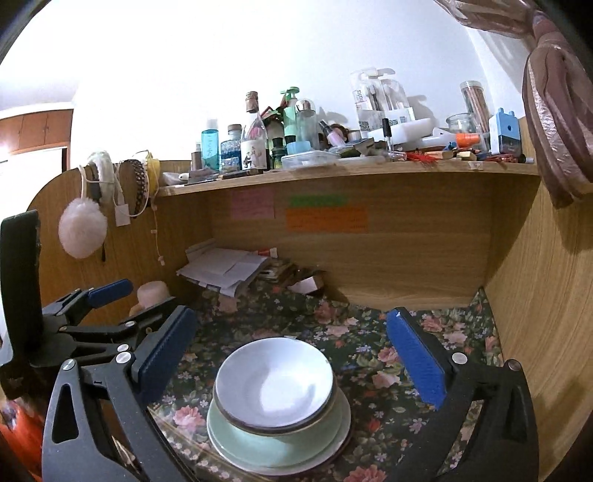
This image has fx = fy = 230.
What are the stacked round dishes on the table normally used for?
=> Holding or serving food
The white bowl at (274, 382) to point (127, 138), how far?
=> around 1.116 m
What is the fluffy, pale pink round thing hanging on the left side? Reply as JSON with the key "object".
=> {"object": "bath pouf"}
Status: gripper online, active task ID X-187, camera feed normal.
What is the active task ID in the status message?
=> X-187
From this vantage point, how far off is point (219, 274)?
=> around 0.508 m
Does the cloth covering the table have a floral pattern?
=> Yes, it does.
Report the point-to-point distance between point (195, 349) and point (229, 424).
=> around 0.231 m
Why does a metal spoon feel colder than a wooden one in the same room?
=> Metal conducts heat away from your hand faster than wood does, so it feels colder even at the same temperature.
